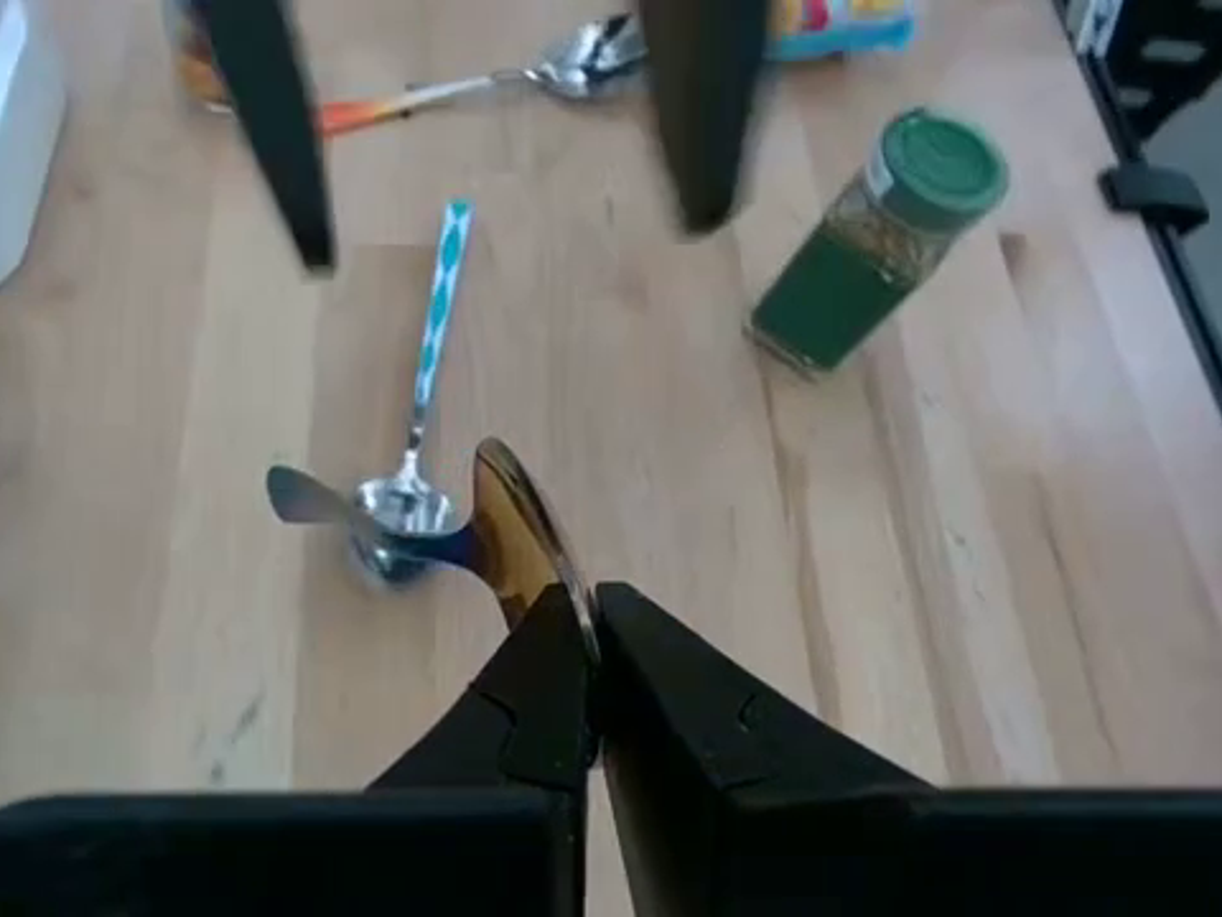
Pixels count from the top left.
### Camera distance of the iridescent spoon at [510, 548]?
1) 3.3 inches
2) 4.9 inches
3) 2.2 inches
2

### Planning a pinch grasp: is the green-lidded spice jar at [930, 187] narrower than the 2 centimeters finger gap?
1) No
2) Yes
1

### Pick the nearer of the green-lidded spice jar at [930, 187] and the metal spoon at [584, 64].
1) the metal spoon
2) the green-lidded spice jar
2

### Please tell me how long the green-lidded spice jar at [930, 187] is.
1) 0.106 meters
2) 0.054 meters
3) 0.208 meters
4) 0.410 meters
1

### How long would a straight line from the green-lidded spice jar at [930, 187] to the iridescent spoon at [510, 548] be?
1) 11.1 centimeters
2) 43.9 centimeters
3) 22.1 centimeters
3

